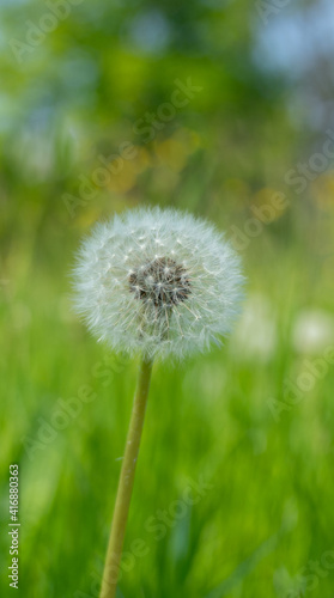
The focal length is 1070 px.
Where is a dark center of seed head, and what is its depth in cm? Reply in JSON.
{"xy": [161, 282], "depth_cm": 28.2}
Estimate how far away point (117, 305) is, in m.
0.29
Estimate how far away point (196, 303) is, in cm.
29.3
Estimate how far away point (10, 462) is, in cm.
42.1
